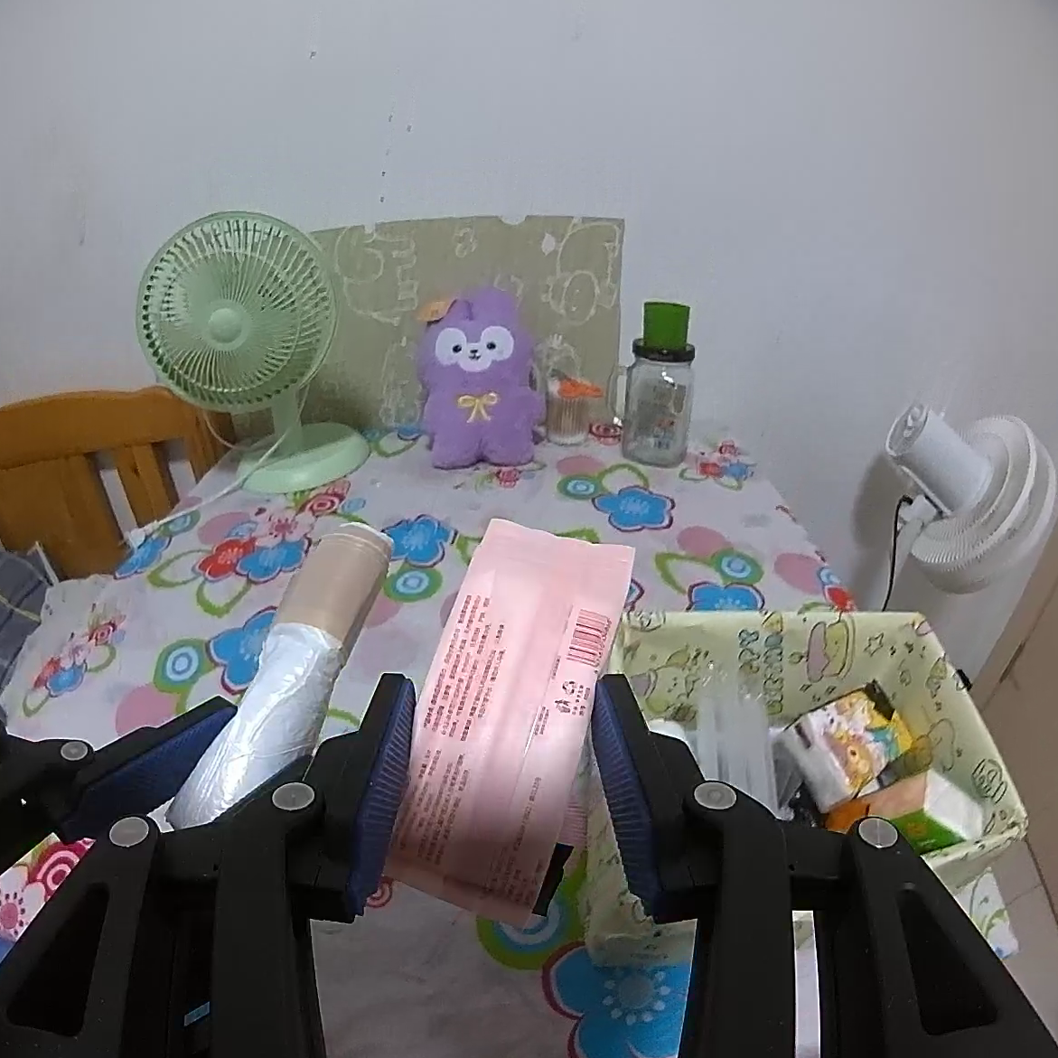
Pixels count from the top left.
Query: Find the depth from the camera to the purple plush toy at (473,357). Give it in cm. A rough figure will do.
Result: About 62 centimetres from the camera.
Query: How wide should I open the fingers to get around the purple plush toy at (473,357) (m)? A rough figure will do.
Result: I'd say 0.13 metres.
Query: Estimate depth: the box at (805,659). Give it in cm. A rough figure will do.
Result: Maybe 28 centimetres.
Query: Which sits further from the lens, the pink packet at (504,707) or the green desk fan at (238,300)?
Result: That would be the green desk fan.
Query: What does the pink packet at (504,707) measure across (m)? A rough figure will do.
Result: Just about 0.04 metres.
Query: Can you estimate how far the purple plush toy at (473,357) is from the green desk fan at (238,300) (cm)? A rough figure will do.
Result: Estimated: 28 centimetres.
